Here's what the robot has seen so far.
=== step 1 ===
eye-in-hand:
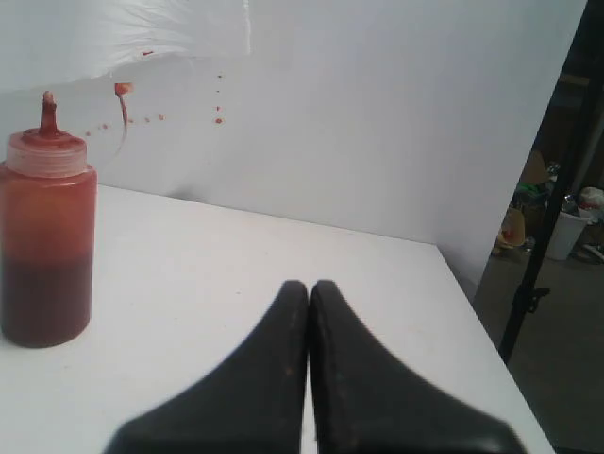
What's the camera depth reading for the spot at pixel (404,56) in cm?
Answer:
63.1 centimetres
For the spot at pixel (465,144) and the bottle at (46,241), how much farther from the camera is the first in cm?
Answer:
31.6 centimetres
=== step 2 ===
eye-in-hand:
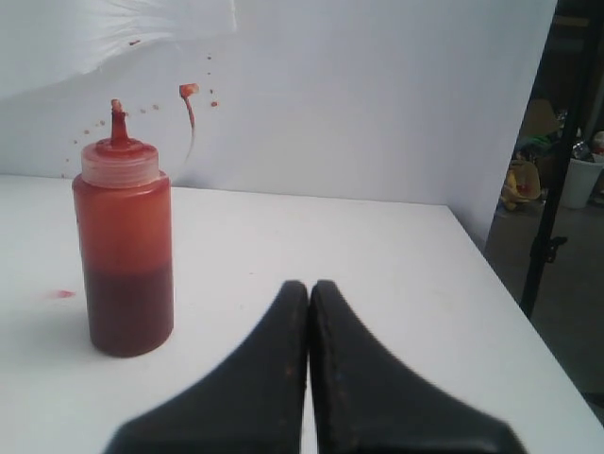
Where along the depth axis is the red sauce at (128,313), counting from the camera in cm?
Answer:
38.4 centimetres
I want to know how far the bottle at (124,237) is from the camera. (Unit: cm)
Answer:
35.6 centimetres
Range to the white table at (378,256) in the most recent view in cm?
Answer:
59.4 centimetres
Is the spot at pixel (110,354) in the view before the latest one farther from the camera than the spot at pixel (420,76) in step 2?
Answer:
no
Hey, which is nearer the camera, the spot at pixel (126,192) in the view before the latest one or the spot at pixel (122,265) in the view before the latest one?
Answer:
the spot at pixel (122,265) in the view before the latest one
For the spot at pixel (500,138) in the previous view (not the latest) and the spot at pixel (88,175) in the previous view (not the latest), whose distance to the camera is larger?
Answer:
the spot at pixel (500,138) in the previous view (not the latest)
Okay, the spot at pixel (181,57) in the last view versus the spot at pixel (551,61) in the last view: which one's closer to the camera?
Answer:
the spot at pixel (181,57) in the last view
